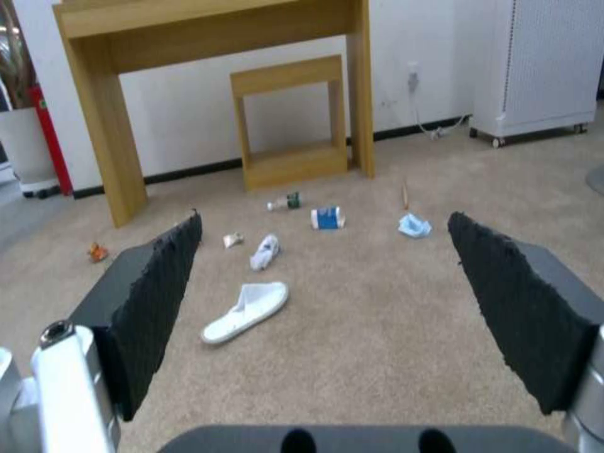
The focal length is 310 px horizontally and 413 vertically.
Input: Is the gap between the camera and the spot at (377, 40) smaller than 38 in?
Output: no
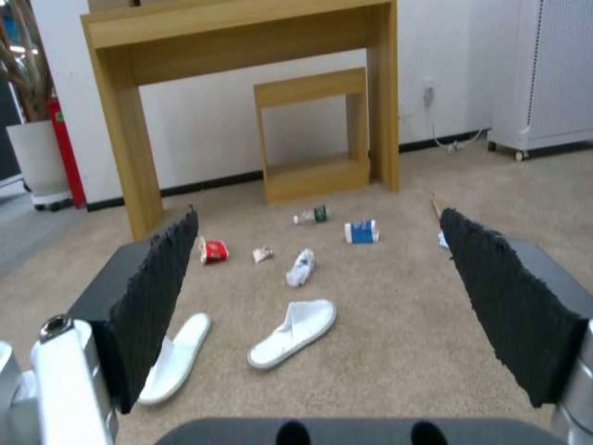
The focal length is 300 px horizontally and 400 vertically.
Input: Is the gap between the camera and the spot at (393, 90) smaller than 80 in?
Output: yes
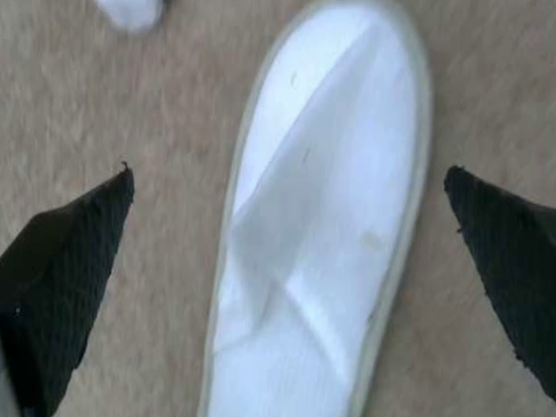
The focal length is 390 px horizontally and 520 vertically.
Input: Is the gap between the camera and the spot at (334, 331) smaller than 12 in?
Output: yes
